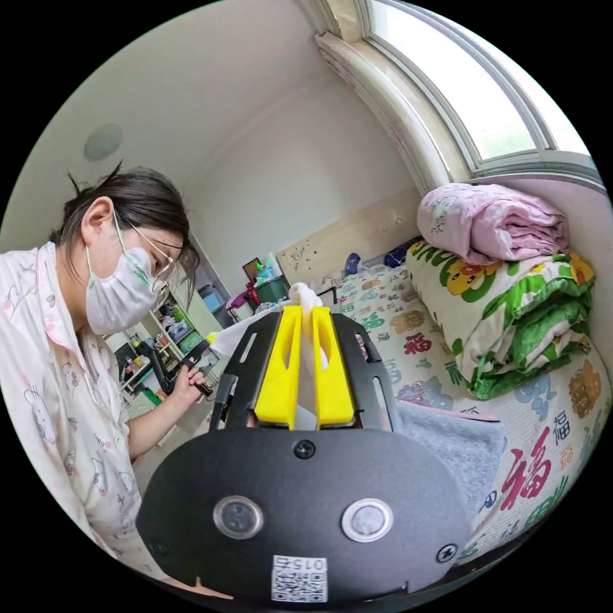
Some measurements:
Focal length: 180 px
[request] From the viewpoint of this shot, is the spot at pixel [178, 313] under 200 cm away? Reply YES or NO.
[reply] NO
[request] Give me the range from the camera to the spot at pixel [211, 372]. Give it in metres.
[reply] around 3.472 m
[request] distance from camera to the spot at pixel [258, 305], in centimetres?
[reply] around 356.4 cm
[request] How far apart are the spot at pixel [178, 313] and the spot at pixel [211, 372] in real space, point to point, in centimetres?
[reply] around 141.9 cm
